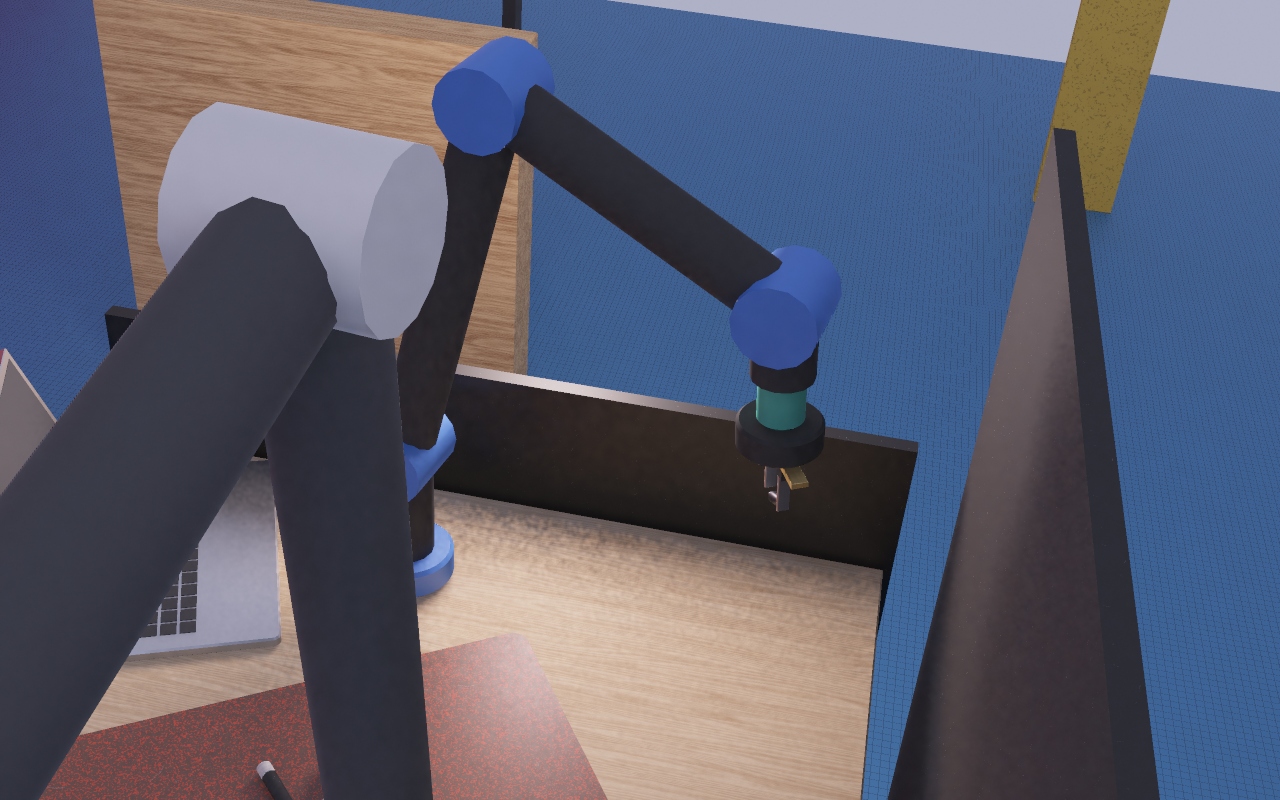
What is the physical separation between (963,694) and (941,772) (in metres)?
0.106

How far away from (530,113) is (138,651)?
678 mm

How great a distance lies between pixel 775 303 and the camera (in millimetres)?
1208

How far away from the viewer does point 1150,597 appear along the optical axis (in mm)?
2882

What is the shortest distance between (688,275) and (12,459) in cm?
73.5

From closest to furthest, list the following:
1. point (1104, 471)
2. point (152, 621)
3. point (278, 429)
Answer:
point (278, 429), point (1104, 471), point (152, 621)

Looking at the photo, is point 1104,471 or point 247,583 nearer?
point 1104,471

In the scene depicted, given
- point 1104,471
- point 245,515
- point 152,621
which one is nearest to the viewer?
point 1104,471

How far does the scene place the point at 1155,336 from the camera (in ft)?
12.218

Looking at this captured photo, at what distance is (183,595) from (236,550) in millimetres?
85

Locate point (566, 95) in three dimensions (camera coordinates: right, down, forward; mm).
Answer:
(-238, -987, 4736)

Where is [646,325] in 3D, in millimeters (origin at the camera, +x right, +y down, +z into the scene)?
(16, -183, 3595)

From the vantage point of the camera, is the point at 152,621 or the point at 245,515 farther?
the point at 245,515

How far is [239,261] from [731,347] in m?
2.893

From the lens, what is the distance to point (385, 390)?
2.635 ft

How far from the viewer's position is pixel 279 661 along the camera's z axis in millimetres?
1472

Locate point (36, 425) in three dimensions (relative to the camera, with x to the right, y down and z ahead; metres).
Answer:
(-0.649, 0.027, 1.571)

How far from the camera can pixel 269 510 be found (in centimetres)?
164.7

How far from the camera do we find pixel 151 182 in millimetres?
2899

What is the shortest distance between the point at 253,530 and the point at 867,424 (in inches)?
76.31

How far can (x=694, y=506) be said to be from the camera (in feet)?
5.462

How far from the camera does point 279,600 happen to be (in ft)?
5.021

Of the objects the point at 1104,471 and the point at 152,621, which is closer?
the point at 1104,471
